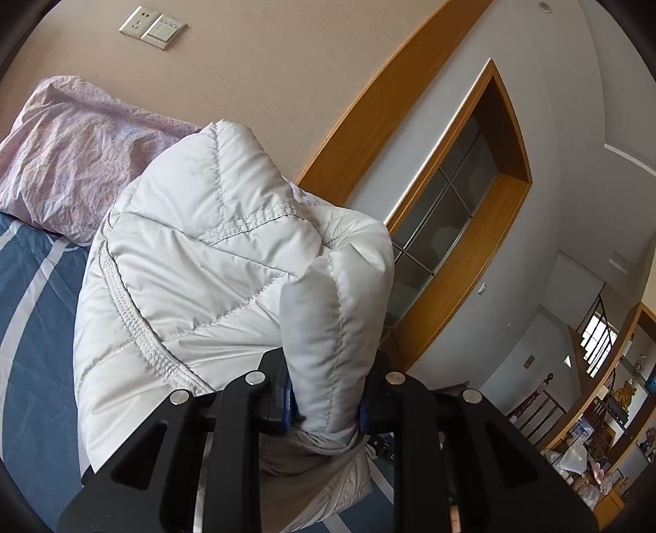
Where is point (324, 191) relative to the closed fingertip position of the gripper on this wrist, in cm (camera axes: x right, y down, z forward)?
(-0.6, -25.1, 57.8)

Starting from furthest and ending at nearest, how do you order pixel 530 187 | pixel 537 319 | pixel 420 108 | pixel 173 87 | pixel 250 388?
pixel 537 319, pixel 530 187, pixel 420 108, pixel 173 87, pixel 250 388

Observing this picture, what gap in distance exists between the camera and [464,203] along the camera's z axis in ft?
4.940

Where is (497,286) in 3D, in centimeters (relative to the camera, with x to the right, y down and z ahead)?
(133.4, 15.9, 166.1)

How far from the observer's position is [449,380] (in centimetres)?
223.4

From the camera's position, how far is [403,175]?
2.685 ft

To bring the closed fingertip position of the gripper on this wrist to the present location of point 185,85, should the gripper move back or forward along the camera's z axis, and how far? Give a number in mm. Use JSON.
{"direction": "forward", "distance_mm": 283}

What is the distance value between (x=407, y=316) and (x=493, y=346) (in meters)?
1.474

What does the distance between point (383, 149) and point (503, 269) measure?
149.0cm

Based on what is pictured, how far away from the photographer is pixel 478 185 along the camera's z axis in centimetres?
148.8

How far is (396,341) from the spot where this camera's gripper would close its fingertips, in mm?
1761

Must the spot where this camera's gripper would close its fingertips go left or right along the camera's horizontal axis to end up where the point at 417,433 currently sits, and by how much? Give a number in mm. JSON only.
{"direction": "right", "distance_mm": 24}

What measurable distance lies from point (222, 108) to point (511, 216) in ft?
5.701

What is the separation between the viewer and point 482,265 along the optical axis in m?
1.429

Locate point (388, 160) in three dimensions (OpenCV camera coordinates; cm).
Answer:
(20.3, -34.7, 76.5)

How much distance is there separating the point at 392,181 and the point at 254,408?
84.8cm

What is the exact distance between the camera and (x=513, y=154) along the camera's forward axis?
45.84 inches

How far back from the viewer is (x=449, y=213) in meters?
1.480

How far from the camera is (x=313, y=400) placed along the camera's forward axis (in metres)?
0.075

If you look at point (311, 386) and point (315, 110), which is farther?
point (315, 110)

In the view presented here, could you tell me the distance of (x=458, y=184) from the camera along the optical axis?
140.0cm

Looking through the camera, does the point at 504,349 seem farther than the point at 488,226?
Yes

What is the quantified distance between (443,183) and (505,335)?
2.139m

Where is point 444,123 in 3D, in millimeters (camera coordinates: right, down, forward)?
(457, -555, 794)

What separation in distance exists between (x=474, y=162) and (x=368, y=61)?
118.1 cm

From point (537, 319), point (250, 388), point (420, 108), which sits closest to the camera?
point (250, 388)

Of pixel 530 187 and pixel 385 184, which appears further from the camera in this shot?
pixel 530 187
